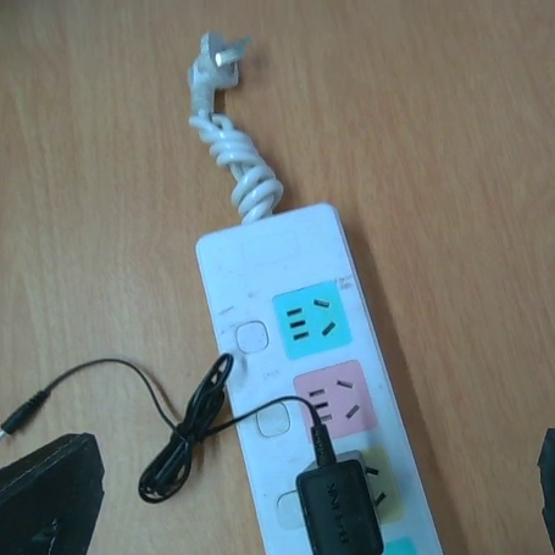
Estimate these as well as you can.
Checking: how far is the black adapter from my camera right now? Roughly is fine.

about 18 cm

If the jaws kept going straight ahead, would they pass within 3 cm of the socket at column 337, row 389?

no

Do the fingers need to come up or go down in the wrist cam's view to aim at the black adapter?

down

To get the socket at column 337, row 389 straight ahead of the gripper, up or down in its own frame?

down

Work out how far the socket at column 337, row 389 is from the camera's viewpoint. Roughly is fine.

about 23 cm

